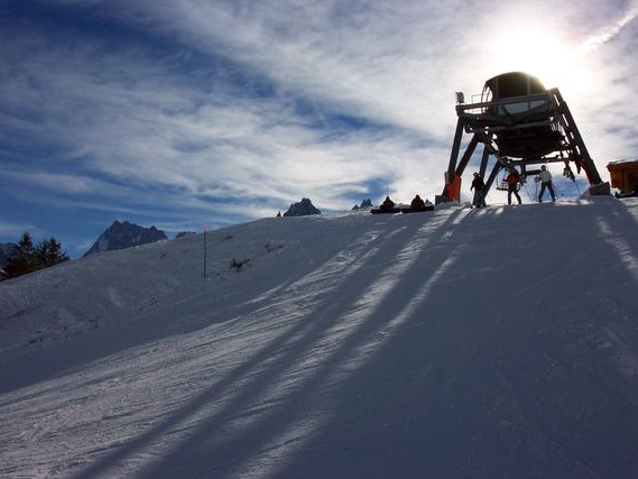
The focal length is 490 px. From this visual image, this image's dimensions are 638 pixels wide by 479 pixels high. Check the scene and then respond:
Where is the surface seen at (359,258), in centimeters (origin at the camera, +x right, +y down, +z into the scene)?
(98, 46, 1195)

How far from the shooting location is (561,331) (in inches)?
205

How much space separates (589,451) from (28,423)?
554 cm

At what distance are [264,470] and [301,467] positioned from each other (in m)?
0.26

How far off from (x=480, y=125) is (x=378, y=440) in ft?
77.0

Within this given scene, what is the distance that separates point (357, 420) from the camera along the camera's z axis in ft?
13.2

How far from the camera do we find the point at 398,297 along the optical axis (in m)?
7.71

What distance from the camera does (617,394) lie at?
3921mm

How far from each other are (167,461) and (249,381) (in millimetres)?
1504

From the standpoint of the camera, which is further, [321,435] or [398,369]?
[398,369]

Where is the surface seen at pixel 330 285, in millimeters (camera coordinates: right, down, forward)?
(221, 909, 9765)

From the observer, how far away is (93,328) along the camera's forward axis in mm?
11295

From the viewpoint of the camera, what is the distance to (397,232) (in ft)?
47.3

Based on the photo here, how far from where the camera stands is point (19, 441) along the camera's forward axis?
4.96 m

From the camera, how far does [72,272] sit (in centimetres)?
1502

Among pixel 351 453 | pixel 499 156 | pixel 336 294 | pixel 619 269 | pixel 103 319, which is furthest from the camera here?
pixel 499 156

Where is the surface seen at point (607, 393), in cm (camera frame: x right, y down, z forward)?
(231, 123, 396)

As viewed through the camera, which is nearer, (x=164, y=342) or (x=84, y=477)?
(x=84, y=477)

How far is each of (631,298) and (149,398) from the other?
5.62 m

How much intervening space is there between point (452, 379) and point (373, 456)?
1.31 m

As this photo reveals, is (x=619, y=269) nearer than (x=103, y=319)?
Yes

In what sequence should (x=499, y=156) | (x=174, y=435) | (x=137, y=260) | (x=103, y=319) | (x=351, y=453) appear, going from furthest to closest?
(x=499, y=156) > (x=137, y=260) > (x=103, y=319) > (x=174, y=435) > (x=351, y=453)

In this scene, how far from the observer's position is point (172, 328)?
369 inches
